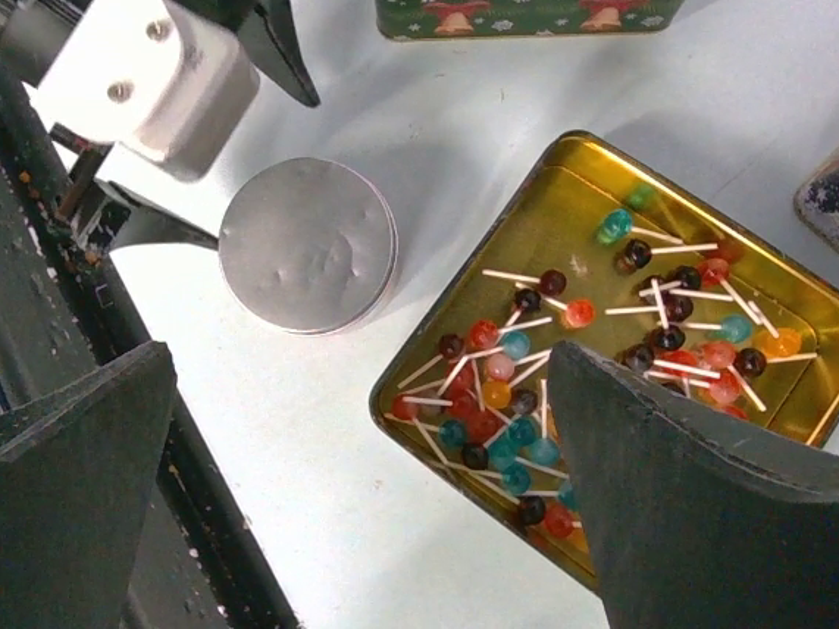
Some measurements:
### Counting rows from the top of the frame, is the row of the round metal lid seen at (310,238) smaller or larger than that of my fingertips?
smaller

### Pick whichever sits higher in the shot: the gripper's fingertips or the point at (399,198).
the point at (399,198)

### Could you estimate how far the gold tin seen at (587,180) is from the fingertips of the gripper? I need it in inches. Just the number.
9.4

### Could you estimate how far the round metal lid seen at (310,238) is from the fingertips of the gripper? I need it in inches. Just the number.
5.8

